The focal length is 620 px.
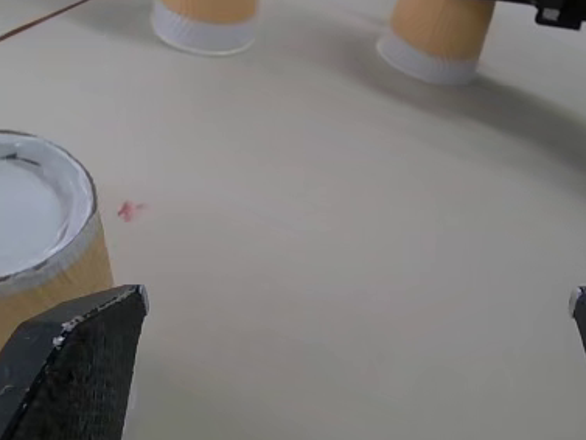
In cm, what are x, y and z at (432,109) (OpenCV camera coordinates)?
(9.2, -7.2, 40.6)

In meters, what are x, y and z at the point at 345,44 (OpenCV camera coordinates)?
(0.038, -0.126, 0.451)

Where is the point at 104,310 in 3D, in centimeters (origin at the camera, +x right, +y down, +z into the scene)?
(-2.6, 1.3, 8.6)

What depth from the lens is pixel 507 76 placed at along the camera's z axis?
1.525ft

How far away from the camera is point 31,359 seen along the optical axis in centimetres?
6.9

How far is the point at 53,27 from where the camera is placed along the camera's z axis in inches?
15.18

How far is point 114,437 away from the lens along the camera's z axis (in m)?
0.08

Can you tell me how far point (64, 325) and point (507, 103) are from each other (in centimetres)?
41.1

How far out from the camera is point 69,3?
410mm

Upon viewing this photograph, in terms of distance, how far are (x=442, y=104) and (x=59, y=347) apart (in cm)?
37.5

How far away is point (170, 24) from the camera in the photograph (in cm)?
38.1

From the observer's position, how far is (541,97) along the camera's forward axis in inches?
17.84

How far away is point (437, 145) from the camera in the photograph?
37.5 centimetres

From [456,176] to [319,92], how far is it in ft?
0.34

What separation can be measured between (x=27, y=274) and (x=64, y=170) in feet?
0.10

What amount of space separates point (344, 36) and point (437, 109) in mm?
98

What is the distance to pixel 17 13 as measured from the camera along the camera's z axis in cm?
38.8
